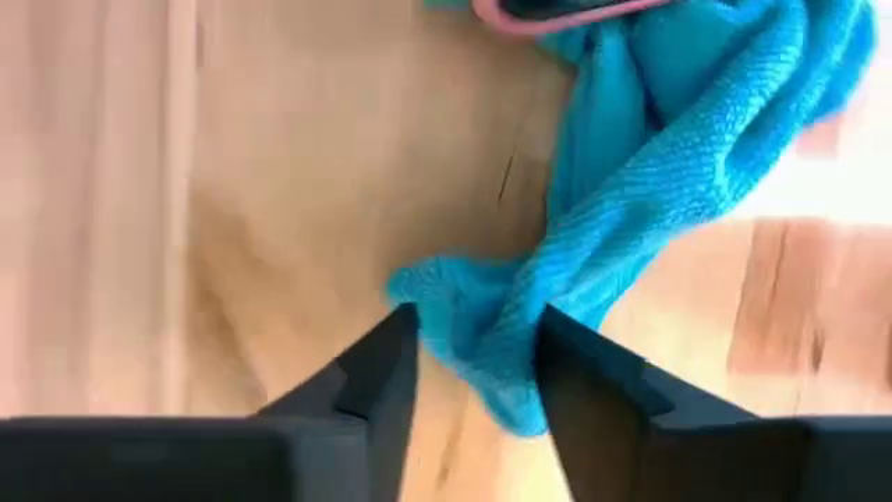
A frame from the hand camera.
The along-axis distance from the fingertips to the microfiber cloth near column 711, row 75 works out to 1.0 in.
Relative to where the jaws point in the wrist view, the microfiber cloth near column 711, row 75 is 2.3 in up.
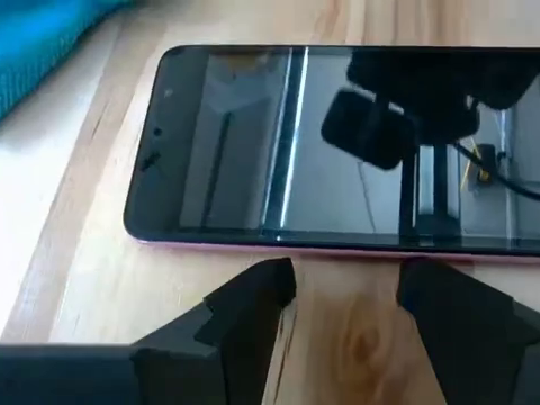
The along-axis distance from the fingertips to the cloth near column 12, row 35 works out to 1.8 in.
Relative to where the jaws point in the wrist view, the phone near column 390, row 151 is 1.3 in up.
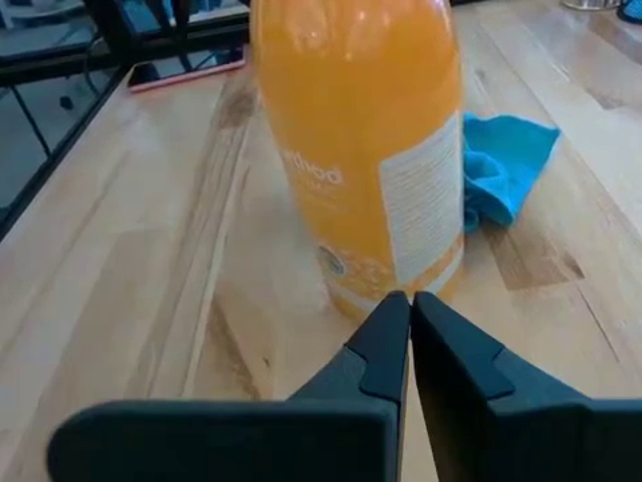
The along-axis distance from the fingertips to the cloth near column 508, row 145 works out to 9.7 in.
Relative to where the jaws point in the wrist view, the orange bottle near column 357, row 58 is 2.4 in up.
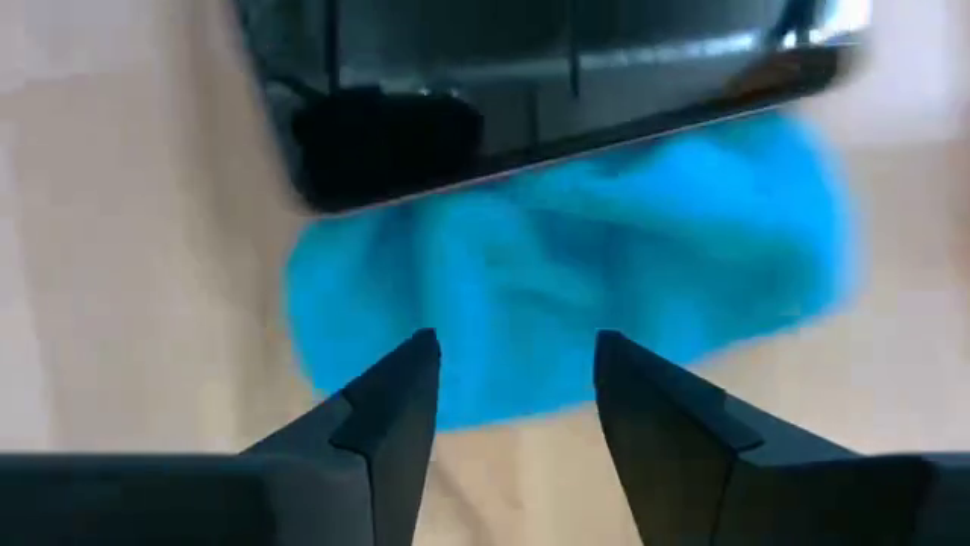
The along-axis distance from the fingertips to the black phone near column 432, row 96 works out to 1.9 in.
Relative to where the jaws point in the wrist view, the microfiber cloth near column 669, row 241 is 0.6 in up.
